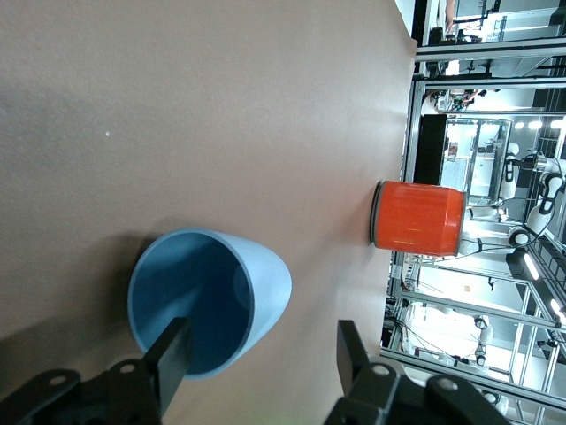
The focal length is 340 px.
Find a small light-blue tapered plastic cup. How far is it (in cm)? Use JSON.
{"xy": [223, 281], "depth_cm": 24.7}
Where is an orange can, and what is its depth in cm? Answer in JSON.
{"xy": [417, 219], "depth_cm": 80.1}
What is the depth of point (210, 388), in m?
0.276
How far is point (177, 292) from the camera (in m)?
0.212
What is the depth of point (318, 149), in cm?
44.4
